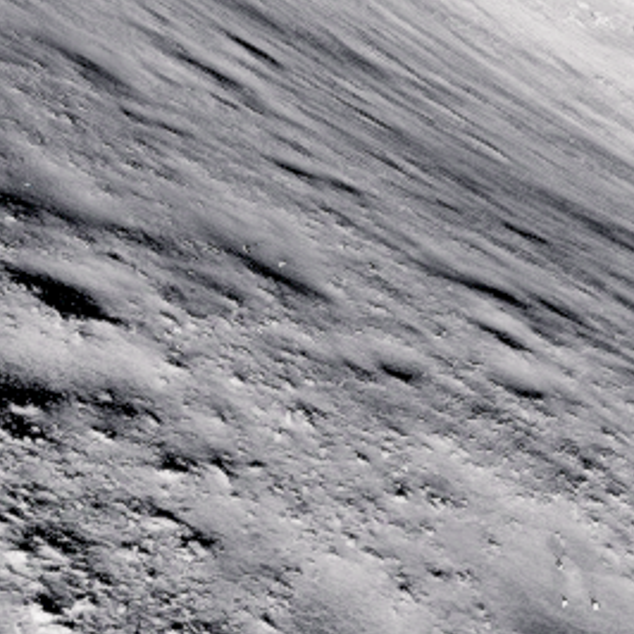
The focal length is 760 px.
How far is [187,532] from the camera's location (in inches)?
141

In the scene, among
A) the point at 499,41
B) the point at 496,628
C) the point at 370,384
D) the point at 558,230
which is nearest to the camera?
the point at 496,628

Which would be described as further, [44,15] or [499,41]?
[499,41]

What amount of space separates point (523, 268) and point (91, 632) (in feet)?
26.8

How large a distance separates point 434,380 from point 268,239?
6.75 ft

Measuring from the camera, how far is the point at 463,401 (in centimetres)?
586

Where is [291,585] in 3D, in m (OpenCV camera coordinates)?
(-0.12, 1.26, 3.50)

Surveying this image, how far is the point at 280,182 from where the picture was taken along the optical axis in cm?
872

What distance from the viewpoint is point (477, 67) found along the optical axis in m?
34.9

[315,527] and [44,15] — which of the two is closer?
[315,527]

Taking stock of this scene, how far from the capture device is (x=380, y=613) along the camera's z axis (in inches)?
139

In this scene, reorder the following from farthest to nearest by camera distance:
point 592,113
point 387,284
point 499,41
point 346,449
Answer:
point 499,41 → point 592,113 → point 387,284 → point 346,449

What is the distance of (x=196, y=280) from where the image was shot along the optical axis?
19.2 feet

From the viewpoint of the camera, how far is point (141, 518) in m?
3.57

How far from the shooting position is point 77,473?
369 centimetres

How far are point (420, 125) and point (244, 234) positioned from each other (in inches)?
403

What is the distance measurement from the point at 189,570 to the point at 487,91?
27.4 m

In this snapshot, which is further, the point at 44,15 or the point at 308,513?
the point at 44,15

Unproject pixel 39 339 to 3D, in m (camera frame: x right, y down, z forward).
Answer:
(-1.43, 0.17, 4.49)

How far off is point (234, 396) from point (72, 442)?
108 centimetres

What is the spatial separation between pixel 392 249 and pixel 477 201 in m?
4.57

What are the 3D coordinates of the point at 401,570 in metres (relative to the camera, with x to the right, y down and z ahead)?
(0.44, 1.33, 3.85)

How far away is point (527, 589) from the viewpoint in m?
4.09
